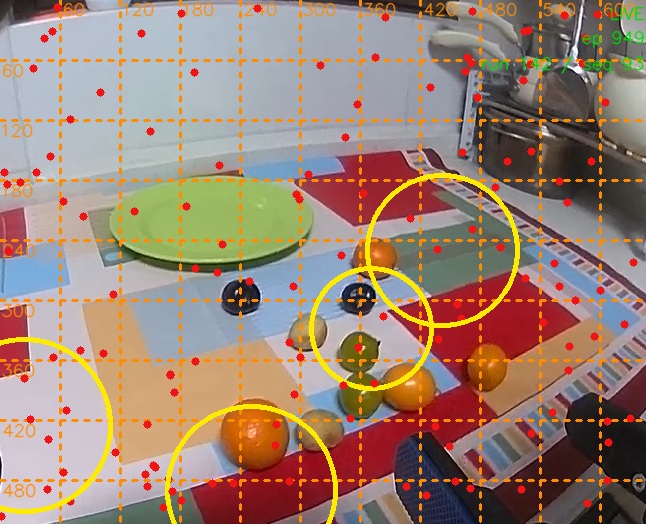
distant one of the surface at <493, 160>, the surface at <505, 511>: the surface at <493, 160>
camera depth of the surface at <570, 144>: 69 cm
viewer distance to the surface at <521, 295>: 46 cm
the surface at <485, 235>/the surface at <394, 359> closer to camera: the surface at <394, 359>
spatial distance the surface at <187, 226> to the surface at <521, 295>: 36 cm
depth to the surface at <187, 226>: 50 cm
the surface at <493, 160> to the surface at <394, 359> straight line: 55 cm
